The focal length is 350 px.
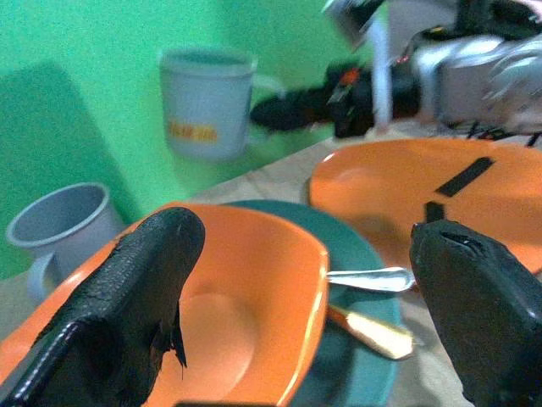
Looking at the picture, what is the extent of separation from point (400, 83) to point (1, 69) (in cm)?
31.9

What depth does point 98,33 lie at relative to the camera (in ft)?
0.995

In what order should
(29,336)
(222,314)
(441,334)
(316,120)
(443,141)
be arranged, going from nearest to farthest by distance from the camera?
(441,334), (29,336), (222,314), (316,120), (443,141)

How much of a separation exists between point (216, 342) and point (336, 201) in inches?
7.13

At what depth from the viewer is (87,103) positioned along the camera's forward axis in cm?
32.3

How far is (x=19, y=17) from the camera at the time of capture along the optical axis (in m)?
0.272

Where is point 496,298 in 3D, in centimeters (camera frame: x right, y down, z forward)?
(4.2, 1.8, 6.5)

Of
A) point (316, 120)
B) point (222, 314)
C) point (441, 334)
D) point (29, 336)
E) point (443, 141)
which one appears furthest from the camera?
point (443, 141)

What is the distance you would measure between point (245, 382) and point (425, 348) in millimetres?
118

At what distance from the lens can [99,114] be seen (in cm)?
33.2

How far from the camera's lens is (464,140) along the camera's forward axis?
39.3cm

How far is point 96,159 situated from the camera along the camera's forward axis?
347 mm

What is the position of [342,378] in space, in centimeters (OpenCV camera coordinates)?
(4.0, 10.2, 20.1)

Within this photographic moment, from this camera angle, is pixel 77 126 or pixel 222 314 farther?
pixel 77 126

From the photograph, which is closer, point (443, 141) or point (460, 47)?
point (460, 47)

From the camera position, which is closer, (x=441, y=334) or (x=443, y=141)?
(x=441, y=334)

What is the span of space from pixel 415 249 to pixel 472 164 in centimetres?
32.1

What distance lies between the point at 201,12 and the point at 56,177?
21.5 cm

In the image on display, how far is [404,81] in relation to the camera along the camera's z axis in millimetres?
255

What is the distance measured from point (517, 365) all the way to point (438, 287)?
2.6 centimetres

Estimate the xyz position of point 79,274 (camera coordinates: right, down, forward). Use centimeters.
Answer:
(-14.2, 5.1, 24.9)

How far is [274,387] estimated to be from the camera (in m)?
0.169

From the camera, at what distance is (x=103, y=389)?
0.060m
